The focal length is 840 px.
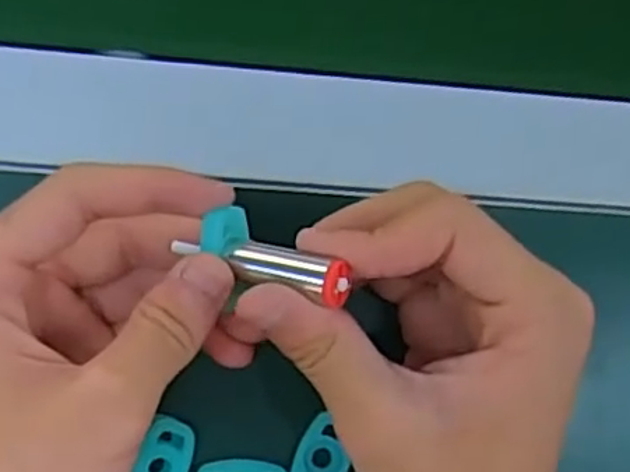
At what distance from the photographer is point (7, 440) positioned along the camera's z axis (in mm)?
210

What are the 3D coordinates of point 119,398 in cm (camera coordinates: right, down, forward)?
(-5.1, 4.2, 21.5)

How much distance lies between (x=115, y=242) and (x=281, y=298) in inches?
2.51

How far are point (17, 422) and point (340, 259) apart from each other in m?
0.097

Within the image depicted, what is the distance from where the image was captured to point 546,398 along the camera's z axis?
240 millimetres

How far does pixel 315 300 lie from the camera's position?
0.234 metres

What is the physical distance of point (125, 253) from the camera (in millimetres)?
266

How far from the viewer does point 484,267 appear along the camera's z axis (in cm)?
23.6

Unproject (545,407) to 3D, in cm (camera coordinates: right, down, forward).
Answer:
(6.5, 4.8, 24.1)

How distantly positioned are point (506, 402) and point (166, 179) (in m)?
0.116

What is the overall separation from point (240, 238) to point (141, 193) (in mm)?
33

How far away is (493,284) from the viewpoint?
0.774 feet

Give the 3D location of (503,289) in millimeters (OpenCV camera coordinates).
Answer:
(52, 15, 235)

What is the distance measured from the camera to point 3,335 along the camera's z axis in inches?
8.84

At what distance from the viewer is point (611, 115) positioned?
0.338 metres

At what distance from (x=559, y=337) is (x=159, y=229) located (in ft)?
0.409

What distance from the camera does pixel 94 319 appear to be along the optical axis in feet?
0.869
